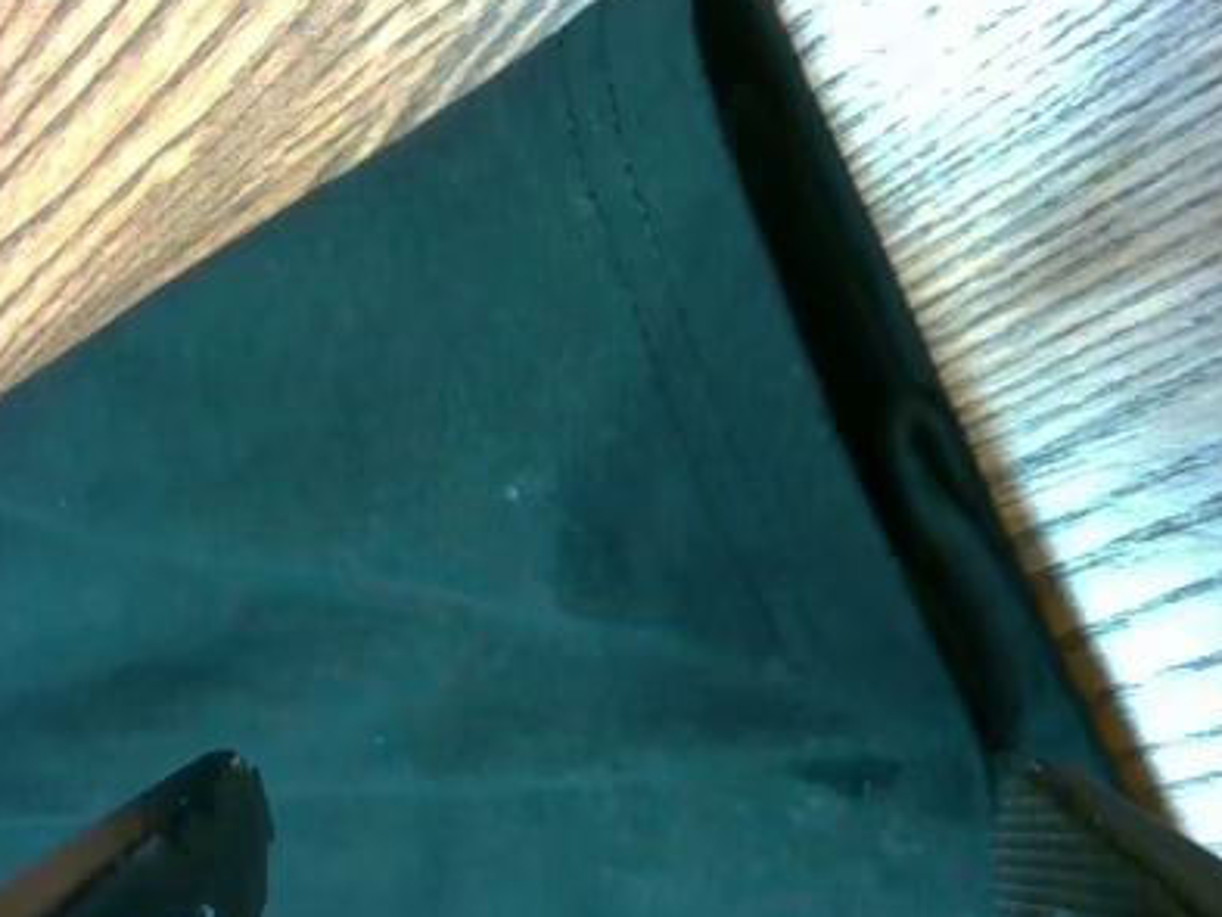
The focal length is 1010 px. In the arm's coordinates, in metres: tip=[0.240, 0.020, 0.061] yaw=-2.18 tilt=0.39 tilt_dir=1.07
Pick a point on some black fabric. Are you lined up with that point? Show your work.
Black fabric: at (411, 526)
Spot straight below the gripper: (797, 496)
Offset right in the picture ~ -0.067 m
Offset up in the picture ~ -0.020 m
Picture right, in the arm's axes = (cos(yaw), sin(yaw)) = (cos(-2.18), sin(-2.18)) = (-0.572, -0.820)
Picture up, in the arm's axes = (-sin(yaw), cos(yaw)) = (0.820, -0.572)
Move = offset right * picture right + offset up * picture up = -0.067 * (-0.572, -0.820) + (-0.020) * (0.820, -0.572) = (0.022, 0.066) m
New position = tip + move = (0.240, 0.020) + (0.022, 0.066) = (0.262, 0.086) m
Length of the move = sqrt(0.022**2 + 0.066**2) = 0.070 m
Lined up (within 0.02 m)? 0.070 >= 0.02, so no
